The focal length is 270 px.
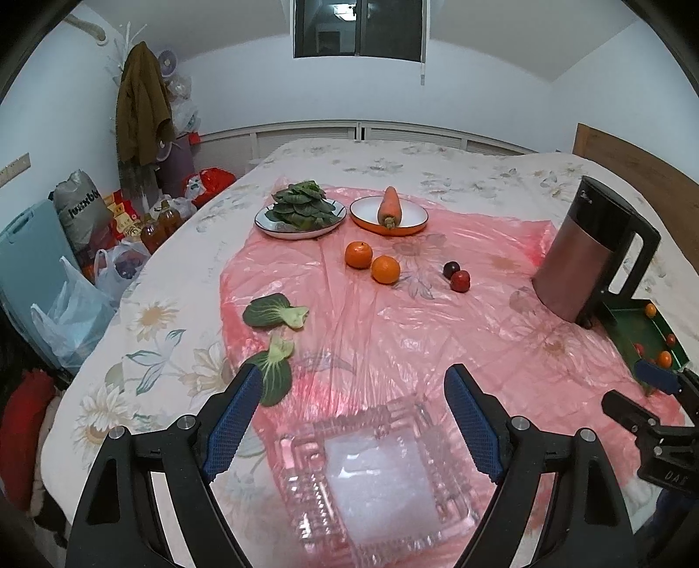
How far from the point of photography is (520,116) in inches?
58.09

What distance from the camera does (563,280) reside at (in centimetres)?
35.4

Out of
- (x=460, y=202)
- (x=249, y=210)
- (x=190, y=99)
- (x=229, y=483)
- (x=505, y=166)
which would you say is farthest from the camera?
(x=190, y=99)

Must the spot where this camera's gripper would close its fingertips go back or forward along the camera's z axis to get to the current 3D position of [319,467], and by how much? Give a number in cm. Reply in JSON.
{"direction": "forward", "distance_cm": 7.5}

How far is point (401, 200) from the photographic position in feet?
2.028

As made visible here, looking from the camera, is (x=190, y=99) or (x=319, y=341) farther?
(x=190, y=99)

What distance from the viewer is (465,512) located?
15.8cm

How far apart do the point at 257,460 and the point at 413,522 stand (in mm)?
151

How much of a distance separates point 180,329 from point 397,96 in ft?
6.526

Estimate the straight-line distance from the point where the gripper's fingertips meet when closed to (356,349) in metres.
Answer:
0.175

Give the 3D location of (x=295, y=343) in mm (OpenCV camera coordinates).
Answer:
(-65, 57, 306)

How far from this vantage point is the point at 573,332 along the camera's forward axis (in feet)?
1.063

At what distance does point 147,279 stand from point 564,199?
133.0 cm

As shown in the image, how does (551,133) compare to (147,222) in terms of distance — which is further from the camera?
(551,133)

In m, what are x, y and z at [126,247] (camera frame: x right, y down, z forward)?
(-1.051, -0.225, 0.917)

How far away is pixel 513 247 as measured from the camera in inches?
19.76

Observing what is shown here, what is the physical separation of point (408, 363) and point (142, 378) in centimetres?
32.8

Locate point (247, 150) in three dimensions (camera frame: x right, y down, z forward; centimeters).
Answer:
(-80.8, -113.0, 177.5)

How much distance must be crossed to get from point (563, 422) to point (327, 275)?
377 millimetres

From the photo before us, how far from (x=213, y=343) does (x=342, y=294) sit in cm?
18.4

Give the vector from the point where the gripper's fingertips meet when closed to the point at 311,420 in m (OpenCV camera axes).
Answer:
(-0.037, 0.084, 0.103)

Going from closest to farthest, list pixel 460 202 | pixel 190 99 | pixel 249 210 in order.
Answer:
pixel 249 210, pixel 460 202, pixel 190 99

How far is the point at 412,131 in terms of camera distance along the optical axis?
1706 millimetres

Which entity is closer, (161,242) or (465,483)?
(465,483)

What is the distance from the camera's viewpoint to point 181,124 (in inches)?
54.57

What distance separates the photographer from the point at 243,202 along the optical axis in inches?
25.48

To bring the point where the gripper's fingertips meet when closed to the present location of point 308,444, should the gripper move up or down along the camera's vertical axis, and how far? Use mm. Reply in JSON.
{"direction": "down", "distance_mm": 102}
